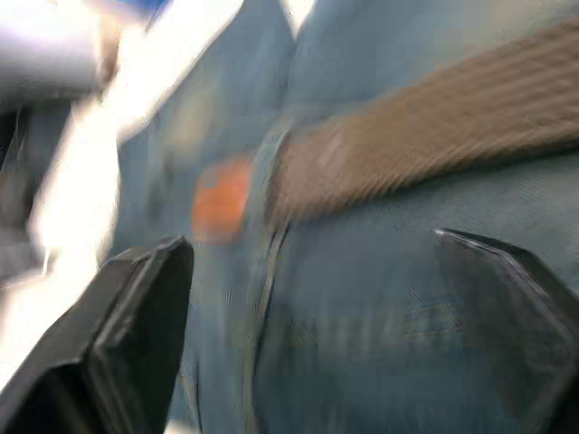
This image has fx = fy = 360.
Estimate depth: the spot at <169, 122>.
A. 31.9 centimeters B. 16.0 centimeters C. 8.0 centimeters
A
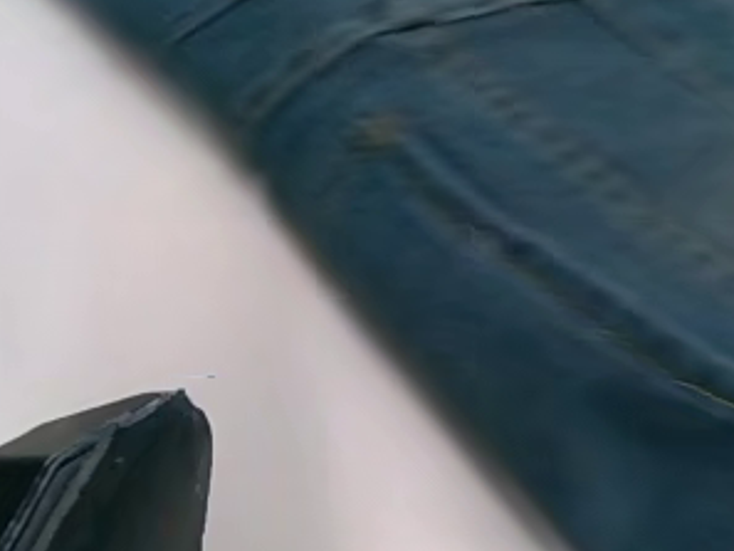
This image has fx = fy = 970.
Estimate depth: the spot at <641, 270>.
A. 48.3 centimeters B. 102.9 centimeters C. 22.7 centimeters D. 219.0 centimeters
C
